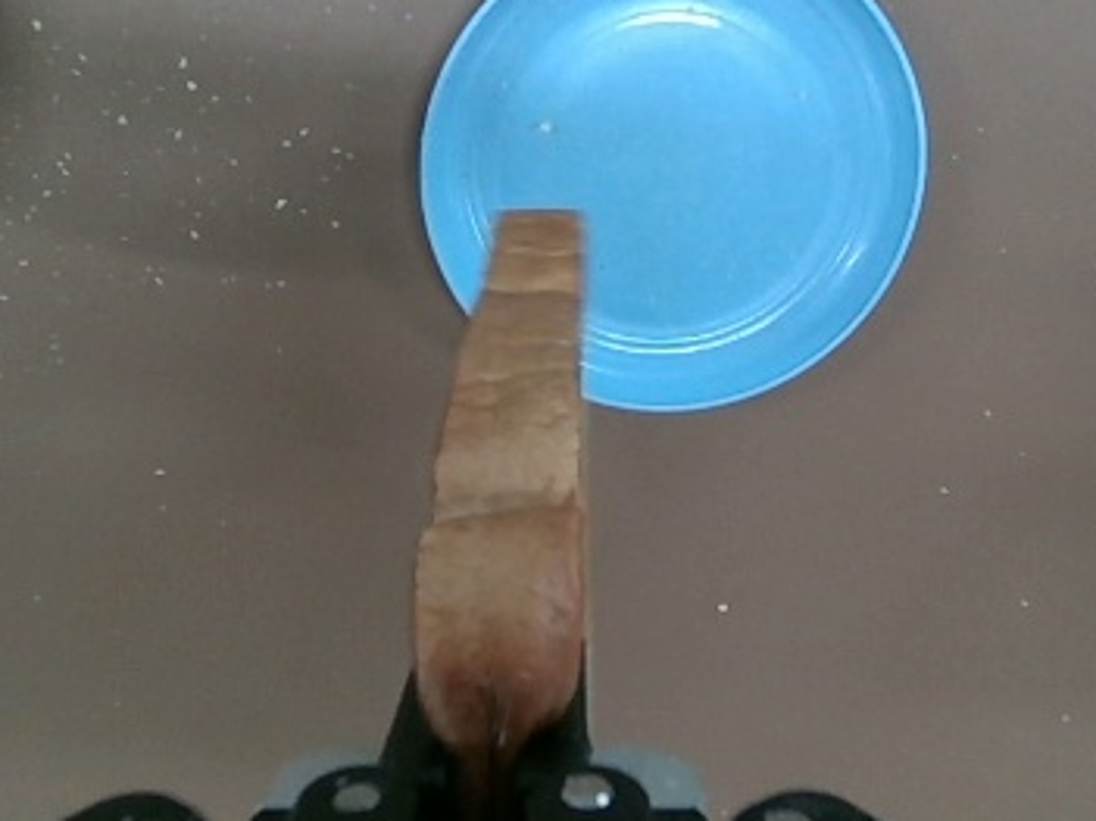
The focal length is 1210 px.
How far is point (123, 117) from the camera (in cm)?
46.3
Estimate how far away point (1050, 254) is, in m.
0.528
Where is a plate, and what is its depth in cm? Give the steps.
Pixel: (679, 79)
Edges: (478, 10), (875, 298)
Span in pixels = sqrt((875 - 478)^2 + (298 - 10)^2) = 490 px
Physical span ≈ 19.9 cm
Distance from the camera = focal length * physical span / span in pixels = 1210 * 19.9 / 490 = 49.1 cm
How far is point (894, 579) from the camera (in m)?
0.565
